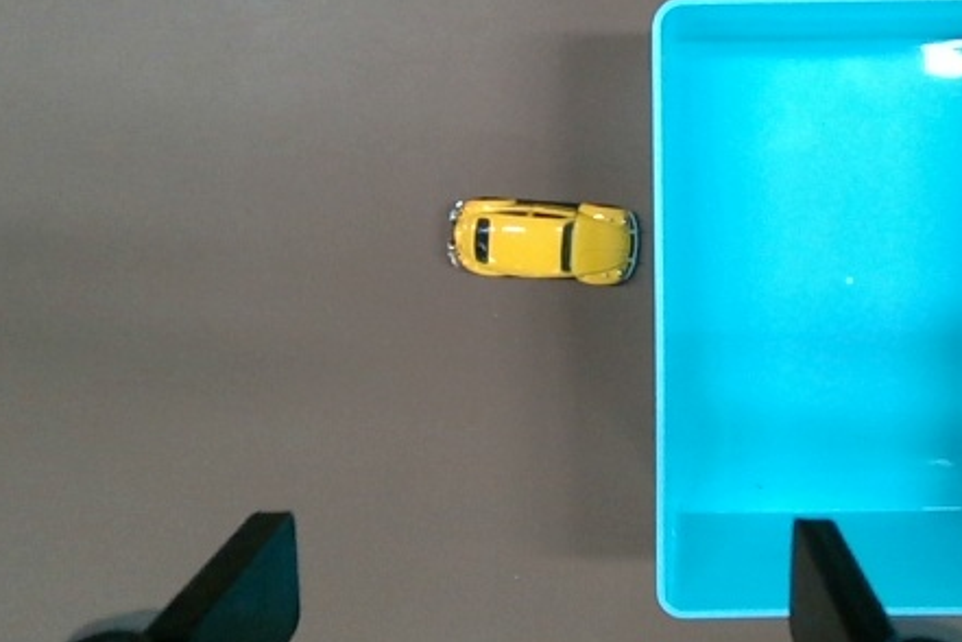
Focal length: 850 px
1. Facing the same way as the lens, would the turquoise bin at pixel (899, 177) be off to your left or right?
right
2. If the camera rolled a full turn around its lens axis, which side of the image would the turquoise bin at pixel (899, 177) be on, right or left?
right
3. When packing items in order from the camera's right side to its left side, would the gripper be packed before the yellow beetle car at pixel (502, 236)?
yes
